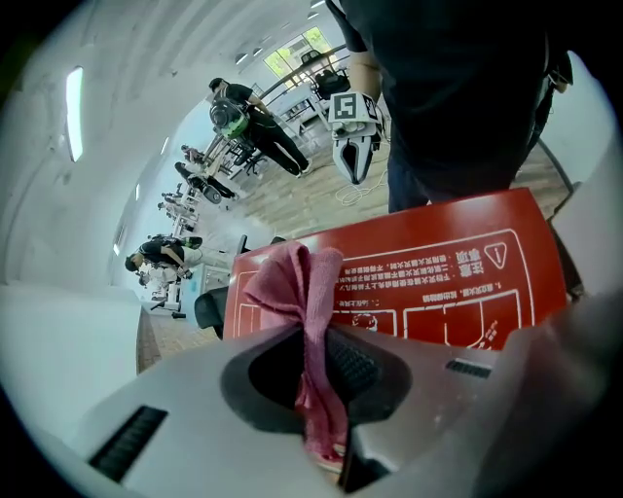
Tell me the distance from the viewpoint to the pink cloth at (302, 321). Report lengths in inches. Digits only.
3.8

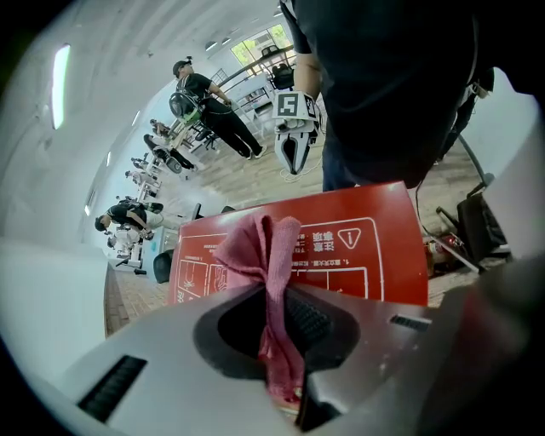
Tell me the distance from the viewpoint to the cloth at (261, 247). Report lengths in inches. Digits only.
4.2

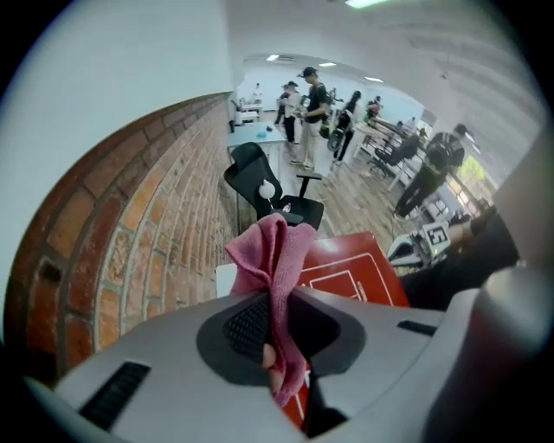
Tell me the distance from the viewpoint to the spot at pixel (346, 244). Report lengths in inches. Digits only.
6.1

